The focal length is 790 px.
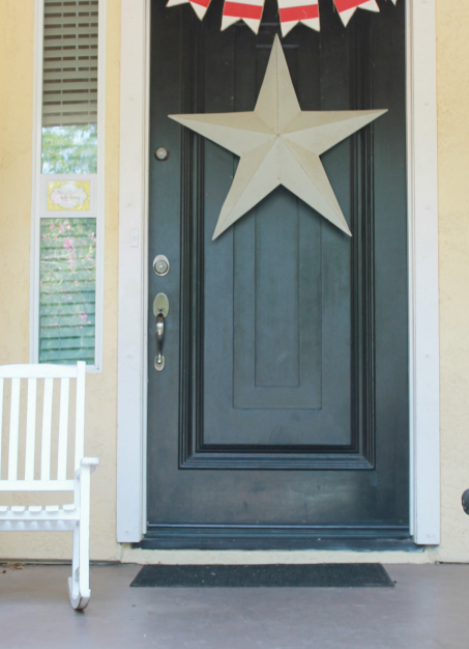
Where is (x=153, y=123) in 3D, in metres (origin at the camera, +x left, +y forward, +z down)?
(0.31, 3.03, -0.77)

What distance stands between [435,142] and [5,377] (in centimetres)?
176

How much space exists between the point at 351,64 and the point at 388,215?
617mm

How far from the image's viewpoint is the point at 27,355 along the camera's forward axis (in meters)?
2.98

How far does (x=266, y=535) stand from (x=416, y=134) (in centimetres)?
160

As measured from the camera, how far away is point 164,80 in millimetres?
3037

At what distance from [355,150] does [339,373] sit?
86 cm

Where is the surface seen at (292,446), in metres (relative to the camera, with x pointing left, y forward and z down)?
(-0.22, 3.00, 0.46)

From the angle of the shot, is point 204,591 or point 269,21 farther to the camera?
point 269,21

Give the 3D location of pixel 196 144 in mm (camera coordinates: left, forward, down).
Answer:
(149, 3044, -696)

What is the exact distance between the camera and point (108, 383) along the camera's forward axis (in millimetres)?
2948

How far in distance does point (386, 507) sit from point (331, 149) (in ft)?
4.49

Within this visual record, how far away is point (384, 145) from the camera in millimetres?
3019

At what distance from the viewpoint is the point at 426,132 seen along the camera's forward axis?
2.95 m

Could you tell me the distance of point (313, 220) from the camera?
9.94ft

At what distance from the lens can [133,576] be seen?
2762mm

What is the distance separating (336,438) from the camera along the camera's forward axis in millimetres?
3000

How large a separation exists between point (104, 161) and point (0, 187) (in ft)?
1.34

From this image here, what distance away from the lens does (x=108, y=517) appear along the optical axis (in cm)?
294
